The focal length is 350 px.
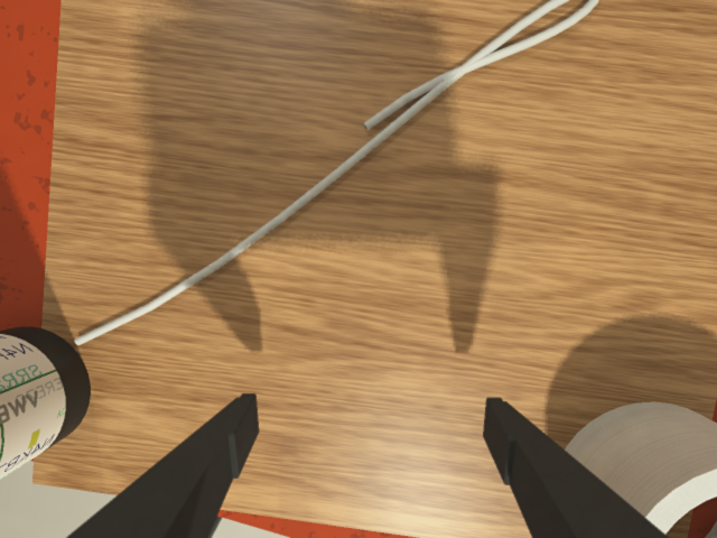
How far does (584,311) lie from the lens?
17.0 centimetres

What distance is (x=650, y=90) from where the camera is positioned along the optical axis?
6.39 inches

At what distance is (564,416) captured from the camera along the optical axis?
175 millimetres

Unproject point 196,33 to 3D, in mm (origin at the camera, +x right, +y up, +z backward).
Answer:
(-77, 112, -165)

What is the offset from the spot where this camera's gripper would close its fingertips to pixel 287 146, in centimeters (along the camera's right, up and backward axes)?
(-3.9, 12.0, -2.3)

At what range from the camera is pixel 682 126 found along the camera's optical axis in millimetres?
163

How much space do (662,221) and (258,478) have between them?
23.7 centimetres

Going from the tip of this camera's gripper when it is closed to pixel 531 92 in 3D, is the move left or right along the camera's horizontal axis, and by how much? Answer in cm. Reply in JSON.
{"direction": "right", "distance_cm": 7.7}

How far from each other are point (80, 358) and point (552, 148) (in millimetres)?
256

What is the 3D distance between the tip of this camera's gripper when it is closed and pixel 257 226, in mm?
102

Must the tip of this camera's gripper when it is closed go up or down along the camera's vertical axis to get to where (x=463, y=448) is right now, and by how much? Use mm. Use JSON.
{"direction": "down", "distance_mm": 30}

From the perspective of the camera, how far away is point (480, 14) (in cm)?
16.2

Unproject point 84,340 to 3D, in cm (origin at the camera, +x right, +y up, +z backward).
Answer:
(-13.7, -3.5, -17.4)

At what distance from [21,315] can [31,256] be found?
0.031 metres

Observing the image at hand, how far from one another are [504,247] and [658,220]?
73 millimetres

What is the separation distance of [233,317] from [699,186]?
23.3 cm

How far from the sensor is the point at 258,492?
181 mm

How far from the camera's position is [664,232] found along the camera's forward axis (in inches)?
6.57

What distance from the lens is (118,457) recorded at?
0.596 ft

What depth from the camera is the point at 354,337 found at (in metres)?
0.174

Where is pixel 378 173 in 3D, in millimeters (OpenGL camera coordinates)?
(9, 46, -168)

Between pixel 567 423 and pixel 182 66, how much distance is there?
257 millimetres
